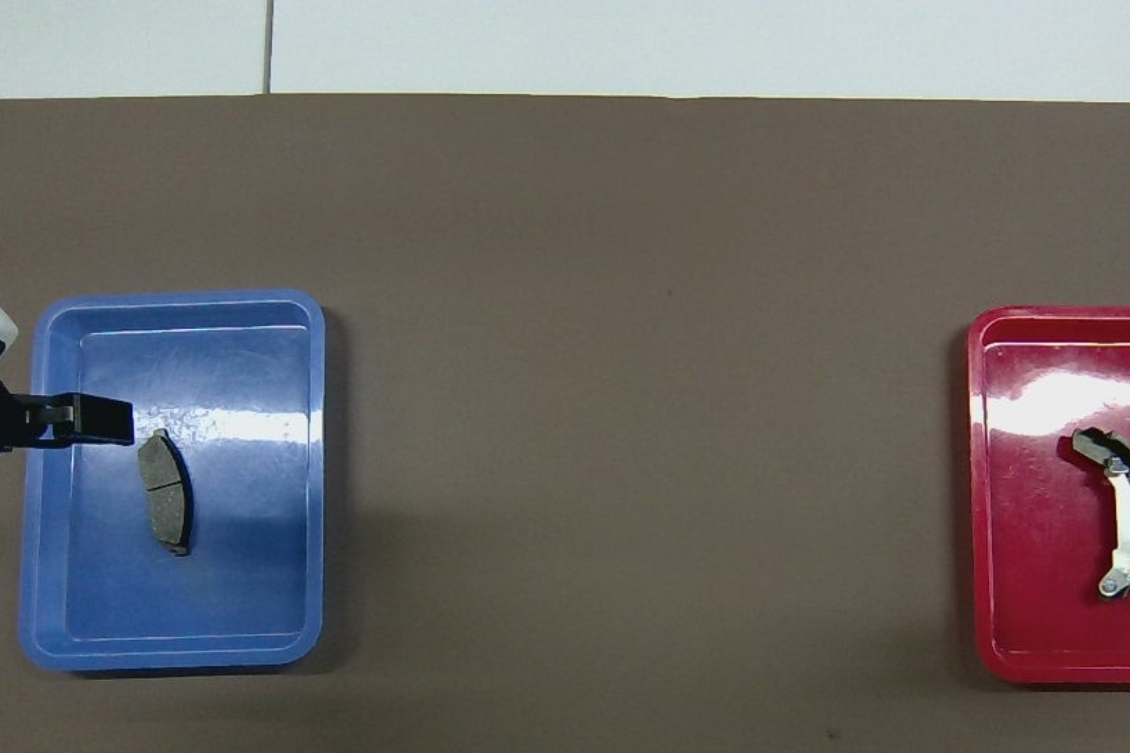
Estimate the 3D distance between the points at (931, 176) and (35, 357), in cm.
84.3
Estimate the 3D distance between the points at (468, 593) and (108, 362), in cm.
40.0
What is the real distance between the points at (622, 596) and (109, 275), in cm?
56.6
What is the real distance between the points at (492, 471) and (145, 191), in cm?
42.5
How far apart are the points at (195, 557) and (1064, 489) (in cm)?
78.3
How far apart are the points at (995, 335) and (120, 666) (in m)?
0.823
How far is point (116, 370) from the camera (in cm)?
87.5
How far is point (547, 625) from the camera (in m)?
0.844
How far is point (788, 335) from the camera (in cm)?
88.0
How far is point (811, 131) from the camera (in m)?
0.893
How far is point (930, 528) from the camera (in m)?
0.853
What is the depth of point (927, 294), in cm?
88.0
